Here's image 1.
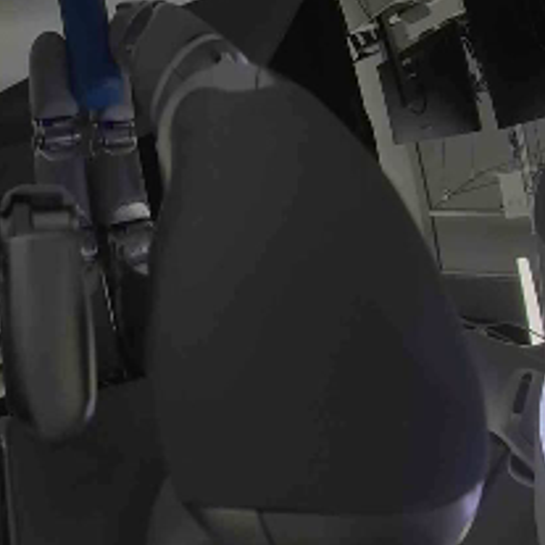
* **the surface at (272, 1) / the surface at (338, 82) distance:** 1.1 m
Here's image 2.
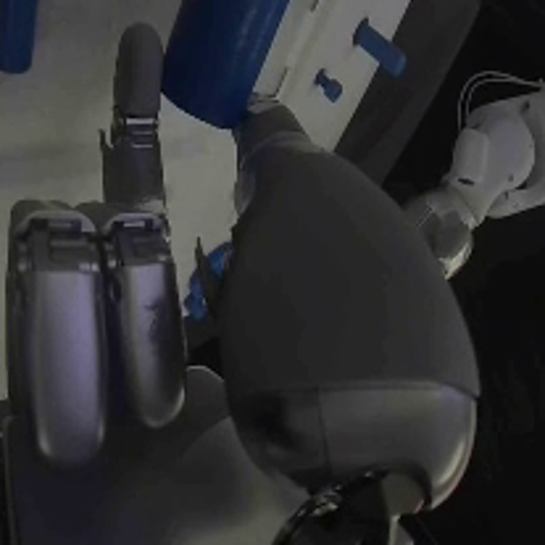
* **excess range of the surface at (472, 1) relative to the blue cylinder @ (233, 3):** 0.4 m
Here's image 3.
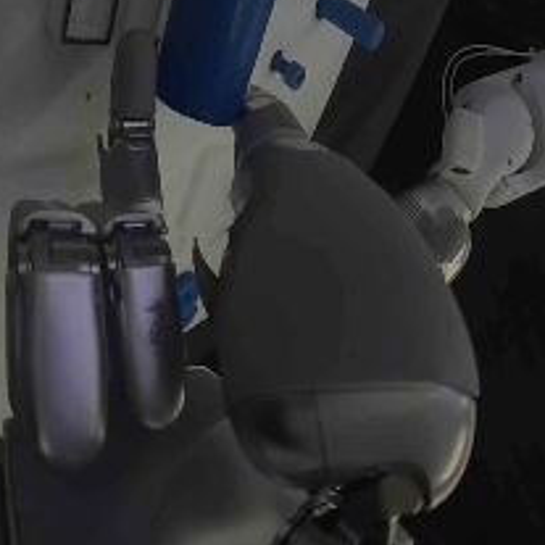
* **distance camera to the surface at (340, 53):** 0.3 m
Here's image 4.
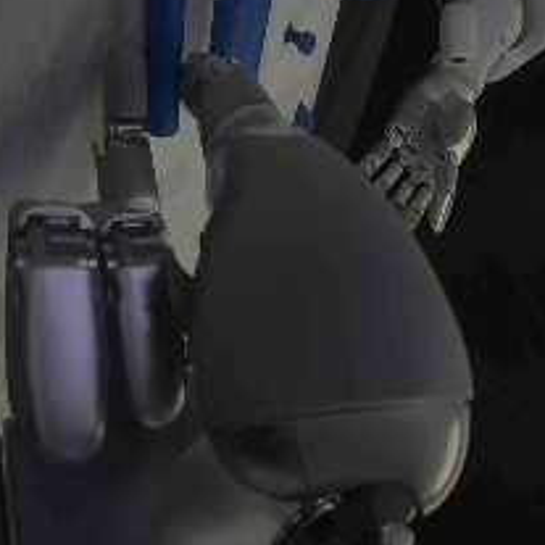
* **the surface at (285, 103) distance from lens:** 0.3 m
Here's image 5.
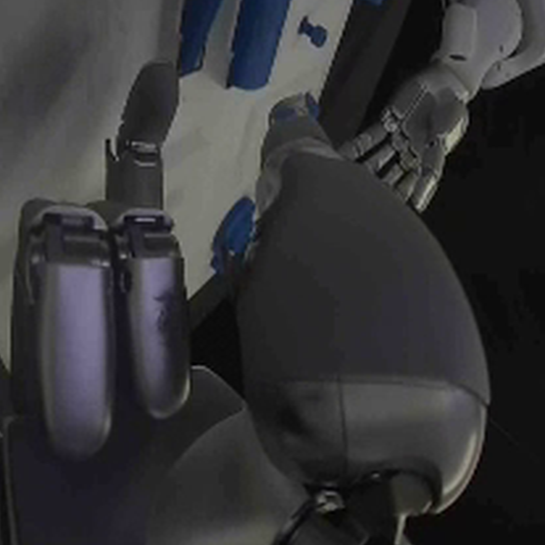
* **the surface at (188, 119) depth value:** 0.2 m
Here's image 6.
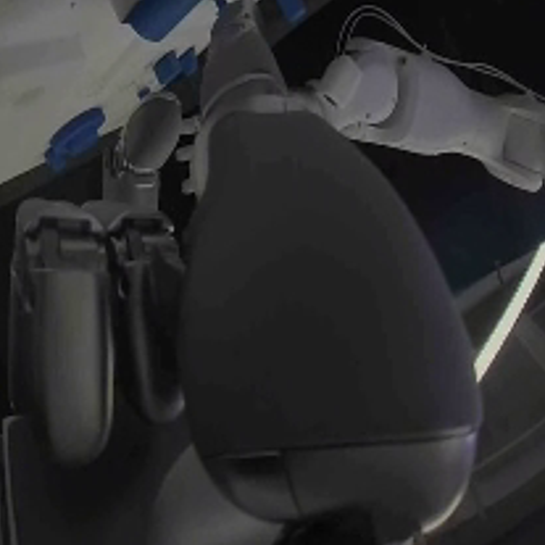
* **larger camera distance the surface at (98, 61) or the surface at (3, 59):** the surface at (98, 61)
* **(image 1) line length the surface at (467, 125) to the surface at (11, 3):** 1.5 m
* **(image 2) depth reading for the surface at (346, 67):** 0.3 m
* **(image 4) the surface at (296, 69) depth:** 0.3 m
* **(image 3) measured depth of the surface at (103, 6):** 0.1 m
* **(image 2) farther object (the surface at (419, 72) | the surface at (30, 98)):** the surface at (419, 72)
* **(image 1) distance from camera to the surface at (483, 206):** 3.1 m
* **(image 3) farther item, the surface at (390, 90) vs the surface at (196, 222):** the surface at (390, 90)
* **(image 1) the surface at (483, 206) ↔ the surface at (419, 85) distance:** 2.1 m
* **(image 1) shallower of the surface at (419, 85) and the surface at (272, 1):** the surface at (272, 1)
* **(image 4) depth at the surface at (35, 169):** 0.1 m
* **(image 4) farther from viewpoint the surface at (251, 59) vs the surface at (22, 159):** the surface at (251, 59)
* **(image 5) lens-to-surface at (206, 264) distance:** 0.4 m
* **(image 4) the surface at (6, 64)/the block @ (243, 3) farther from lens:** the block @ (243, 3)
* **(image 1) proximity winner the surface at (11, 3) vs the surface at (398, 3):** the surface at (11, 3)
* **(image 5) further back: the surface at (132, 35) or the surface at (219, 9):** the surface at (219, 9)
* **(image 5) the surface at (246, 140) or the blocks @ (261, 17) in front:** the blocks @ (261, 17)
